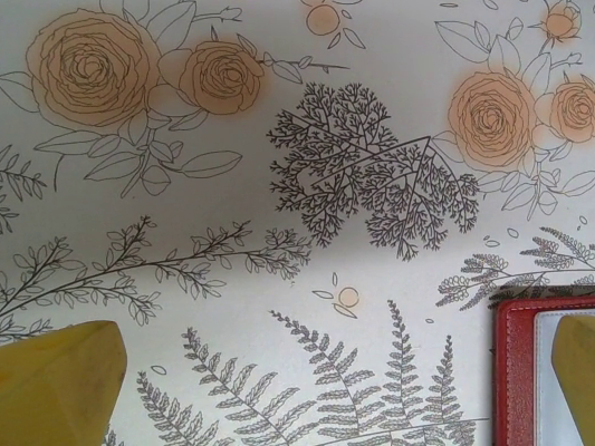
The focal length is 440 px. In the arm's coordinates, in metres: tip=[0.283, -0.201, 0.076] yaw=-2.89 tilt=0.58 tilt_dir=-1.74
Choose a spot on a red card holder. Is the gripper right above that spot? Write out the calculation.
Red card holder: at (514, 428)
Going straight down, the gripper lands at: (292, 289)
Offset right in the image: about 0.084 m
Offset up in the image: about -0.057 m
Image right, in the arm's axes = (cos(yaw), sin(yaw)) = (cos(-2.89), sin(-2.89)) = (-0.969, -0.249)
Image up, in the arm's axes = (-sin(yaw), cos(yaw)) = (0.249, -0.969)
Move = offset right * image right + offset up * image up = 0.084 * (-0.969, -0.249) + (-0.057) * (0.249, -0.969) = (-0.096, 0.034) m
New position = tip + move = (0.283, -0.201) + (-0.096, 0.034) = (0.187, -0.167) m
Distance to move = sqrt((-0.096)^2 + 0.034^2) = 0.102 m
Lined up (within 0.02 m)? 0.102 >= 0.02, so no
